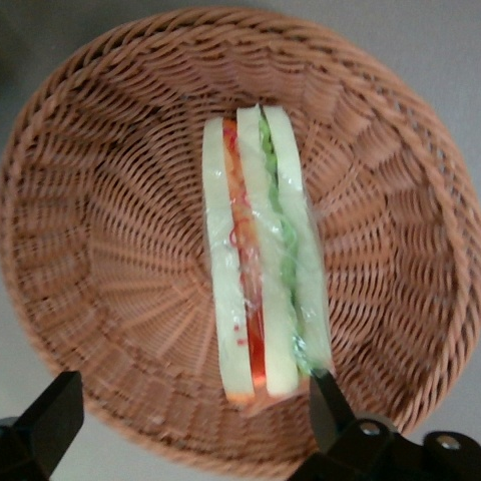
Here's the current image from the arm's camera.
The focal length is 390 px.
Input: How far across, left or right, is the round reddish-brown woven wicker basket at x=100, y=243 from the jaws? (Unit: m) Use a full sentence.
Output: The sideways correction needed to align the end effector with the round reddish-brown woven wicker basket at x=100, y=243 is 0.091 m to the left.
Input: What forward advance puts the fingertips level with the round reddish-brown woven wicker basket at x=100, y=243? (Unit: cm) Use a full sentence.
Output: Only counting the approach direction, the round reddish-brown woven wicker basket at x=100, y=243 is forward of the fingertip plane by 12.2 cm.
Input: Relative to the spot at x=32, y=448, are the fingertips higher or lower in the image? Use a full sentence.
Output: The fingertips are higher in the image.
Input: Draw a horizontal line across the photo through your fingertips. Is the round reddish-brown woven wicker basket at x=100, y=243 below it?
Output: No.
